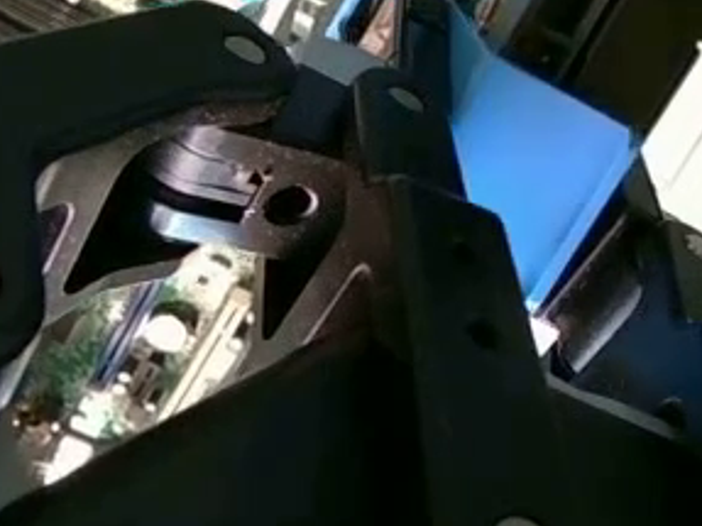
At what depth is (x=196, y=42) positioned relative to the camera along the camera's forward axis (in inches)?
4.19

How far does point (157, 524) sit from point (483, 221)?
1.81 inches

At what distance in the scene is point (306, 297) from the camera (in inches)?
4.27

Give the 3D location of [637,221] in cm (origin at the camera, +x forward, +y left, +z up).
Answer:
(13.0, -3.9, 0.6)

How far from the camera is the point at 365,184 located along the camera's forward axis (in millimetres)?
101

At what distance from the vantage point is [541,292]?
133 millimetres

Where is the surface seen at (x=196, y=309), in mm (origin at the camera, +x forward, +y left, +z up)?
(495, 76, -22)

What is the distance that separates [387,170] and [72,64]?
0.03 meters

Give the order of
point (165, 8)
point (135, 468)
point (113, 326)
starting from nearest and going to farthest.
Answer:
point (135, 468)
point (165, 8)
point (113, 326)

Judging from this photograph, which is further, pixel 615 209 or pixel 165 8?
pixel 615 209

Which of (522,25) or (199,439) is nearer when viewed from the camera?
(199,439)

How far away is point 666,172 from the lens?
0.47 meters

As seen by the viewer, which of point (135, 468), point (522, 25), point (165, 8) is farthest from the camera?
point (522, 25)

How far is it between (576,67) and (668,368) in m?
0.04

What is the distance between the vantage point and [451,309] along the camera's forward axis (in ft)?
0.28

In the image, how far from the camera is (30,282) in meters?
0.07

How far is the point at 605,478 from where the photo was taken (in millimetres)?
86

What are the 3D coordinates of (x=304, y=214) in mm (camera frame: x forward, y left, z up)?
(115, 5, 6)

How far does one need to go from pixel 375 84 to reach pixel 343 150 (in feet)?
0.04

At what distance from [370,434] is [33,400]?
0.47 meters

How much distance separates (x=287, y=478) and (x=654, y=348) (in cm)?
5.5

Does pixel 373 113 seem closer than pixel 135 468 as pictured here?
No

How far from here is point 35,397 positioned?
1.711ft
